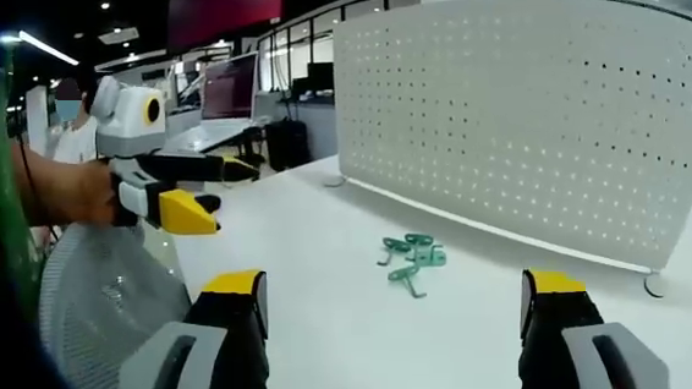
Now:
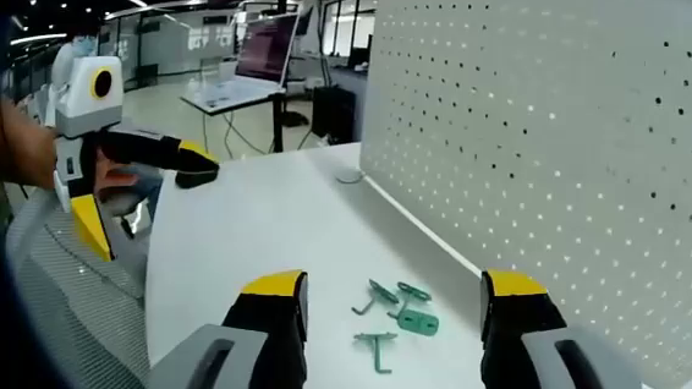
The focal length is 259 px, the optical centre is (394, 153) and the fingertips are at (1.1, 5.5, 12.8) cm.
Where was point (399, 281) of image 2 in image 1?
[406, 234]
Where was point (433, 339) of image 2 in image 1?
[445, 267]
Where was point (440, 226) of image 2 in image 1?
[424, 198]
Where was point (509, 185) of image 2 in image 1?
[472, 159]
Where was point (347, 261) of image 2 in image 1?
[357, 237]
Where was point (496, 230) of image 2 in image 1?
[474, 195]
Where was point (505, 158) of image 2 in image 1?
[461, 137]
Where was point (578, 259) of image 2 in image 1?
[542, 199]
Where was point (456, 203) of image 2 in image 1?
[432, 178]
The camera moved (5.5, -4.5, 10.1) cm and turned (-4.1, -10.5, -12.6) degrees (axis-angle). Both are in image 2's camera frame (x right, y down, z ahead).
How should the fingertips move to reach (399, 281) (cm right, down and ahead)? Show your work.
In image 1: (406, 234)
Lens distortion: too large to triangulate
Estimated depth: about 27.6 cm
Right of the camera: about 0.6 cm
Down from the camera: about 15.0 cm
From the fingertips = (right, down, depth) - fingertips = (0.6, 15.0, 27.6) - (1.1, 5.5, 12.8) = (-0.5, 9.5, 14.8) cm
Between the fingers? no
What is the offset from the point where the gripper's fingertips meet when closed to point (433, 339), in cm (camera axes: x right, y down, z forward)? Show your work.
In image 1: (445, 267)
Lens distortion: too large to triangulate
Estimated depth: about 22.1 cm
Right of the camera: about 4.2 cm
Down from the camera: about 19.8 cm
From the fingertips = (right, down, depth) - fingertips = (4.2, 19.8, 22.1) - (1.1, 5.5, 12.8) = (3.1, 14.3, 9.3) cm
Between the fingers? no
